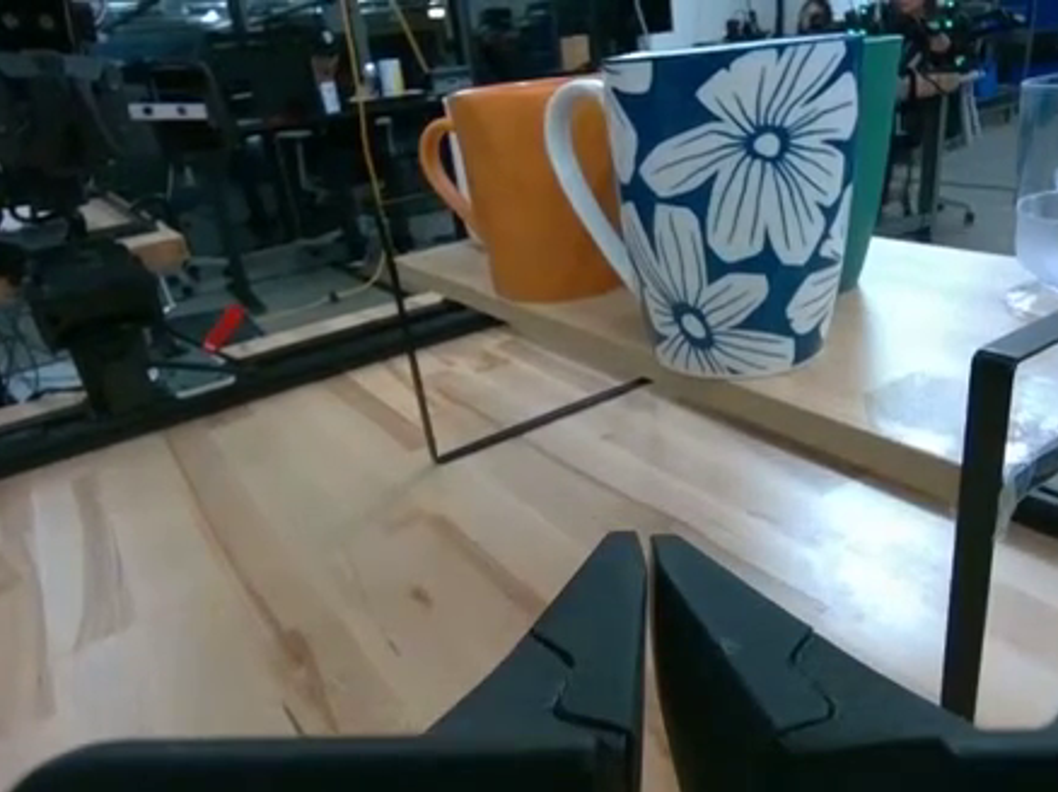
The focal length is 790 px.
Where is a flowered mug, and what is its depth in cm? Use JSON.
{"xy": [728, 112], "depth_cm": 22.6}
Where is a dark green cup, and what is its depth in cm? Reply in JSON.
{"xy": [885, 47], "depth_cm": 27.4}
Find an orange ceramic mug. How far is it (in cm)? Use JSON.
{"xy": [551, 266], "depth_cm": 37.1}
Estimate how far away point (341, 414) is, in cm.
66.3
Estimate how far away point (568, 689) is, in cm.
6.3
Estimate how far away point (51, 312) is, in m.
0.584
